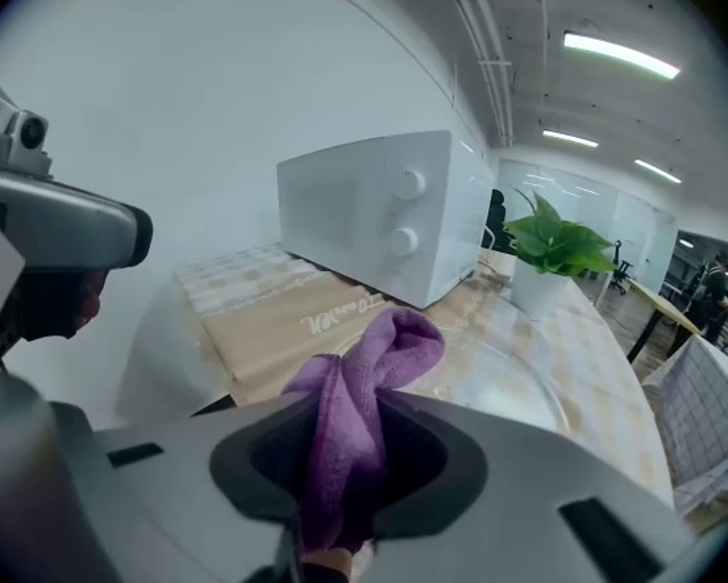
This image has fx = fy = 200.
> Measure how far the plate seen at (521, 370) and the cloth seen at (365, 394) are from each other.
It's about 9.0 in.
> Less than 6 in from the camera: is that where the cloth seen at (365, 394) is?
yep
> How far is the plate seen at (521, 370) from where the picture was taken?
Estimated at 7.9 in.
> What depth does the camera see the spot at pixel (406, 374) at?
It's 4.3 in away.
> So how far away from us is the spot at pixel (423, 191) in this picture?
About 9.3 in from the camera.
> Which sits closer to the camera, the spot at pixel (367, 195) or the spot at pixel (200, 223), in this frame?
The spot at pixel (367, 195) is closer to the camera.
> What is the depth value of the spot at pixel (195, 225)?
That's 20.3 in.
